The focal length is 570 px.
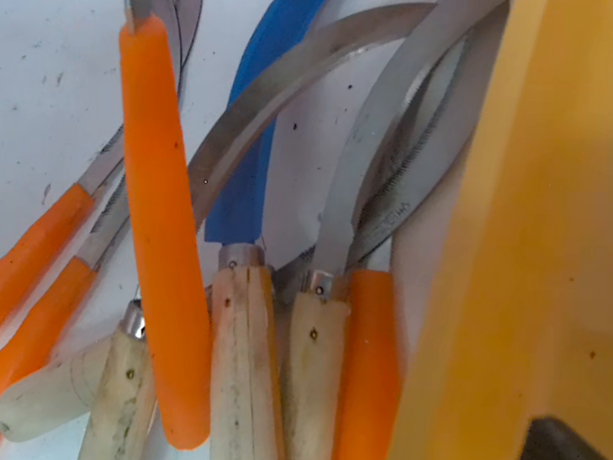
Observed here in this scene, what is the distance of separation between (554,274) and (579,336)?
18 mm

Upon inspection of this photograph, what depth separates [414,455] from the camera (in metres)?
0.140

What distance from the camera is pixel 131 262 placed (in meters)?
0.267

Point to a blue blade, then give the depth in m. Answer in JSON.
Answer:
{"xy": [306, 2], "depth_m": 0.244}

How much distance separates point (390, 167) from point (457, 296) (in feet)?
0.311

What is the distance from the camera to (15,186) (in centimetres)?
30.4

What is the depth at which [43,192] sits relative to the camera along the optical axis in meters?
0.295

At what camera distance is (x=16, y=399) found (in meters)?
0.249

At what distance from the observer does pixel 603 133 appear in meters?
0.193

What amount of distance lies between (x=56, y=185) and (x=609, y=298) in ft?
0.832

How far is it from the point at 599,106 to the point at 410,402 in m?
0.117

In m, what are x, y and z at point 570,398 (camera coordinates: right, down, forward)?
(0.079, 0.045, 0.189)

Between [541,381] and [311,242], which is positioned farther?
[311,242]

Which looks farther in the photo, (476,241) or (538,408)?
(538,408)

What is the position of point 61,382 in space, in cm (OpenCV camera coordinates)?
(-10.4, 5.8, 24.3)

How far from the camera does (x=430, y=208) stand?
8.65 inches

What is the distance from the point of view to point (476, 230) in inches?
5.50

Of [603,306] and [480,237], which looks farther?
[603,306]
